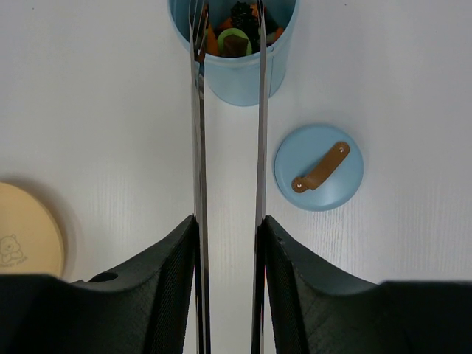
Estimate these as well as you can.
Before I do anything, I need to know how wide the round blue lid is. In centimeters, please.
Answer: 10.6
Depth estimate for the round blue lid, please. In centimeters, please.
Answer: 33.6
I'm trying to tell which is farther from the camera, the food or the light blue lunch box.
Answer: food
